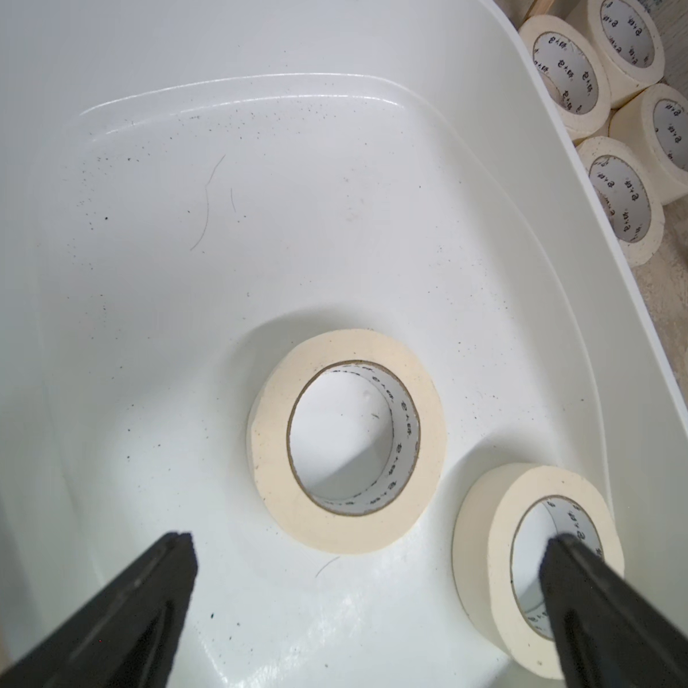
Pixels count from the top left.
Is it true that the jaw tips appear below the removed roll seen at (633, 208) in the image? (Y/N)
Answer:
Y
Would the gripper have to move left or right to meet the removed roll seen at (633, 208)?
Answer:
right
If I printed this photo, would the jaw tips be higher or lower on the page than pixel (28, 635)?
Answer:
higher
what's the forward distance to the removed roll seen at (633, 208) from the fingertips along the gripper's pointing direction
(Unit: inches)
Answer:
13 inches
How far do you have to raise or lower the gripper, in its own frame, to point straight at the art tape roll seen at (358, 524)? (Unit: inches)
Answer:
down by 3 inches
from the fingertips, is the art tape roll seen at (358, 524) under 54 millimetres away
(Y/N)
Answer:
N
